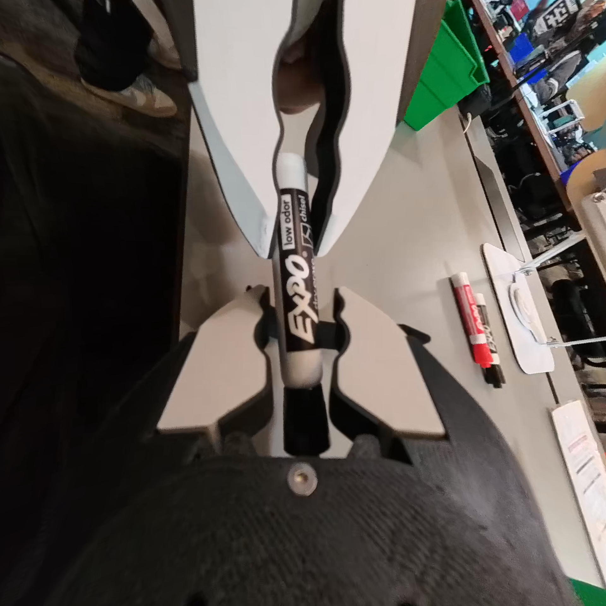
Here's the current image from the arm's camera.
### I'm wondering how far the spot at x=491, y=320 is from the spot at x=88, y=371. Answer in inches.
18.9

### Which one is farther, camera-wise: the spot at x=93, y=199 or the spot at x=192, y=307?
spot at x=93, y=199

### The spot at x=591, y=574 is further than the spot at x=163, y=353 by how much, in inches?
3.8

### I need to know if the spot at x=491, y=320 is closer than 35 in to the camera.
yep

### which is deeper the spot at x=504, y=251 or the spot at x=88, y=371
spot at x=504, y=251

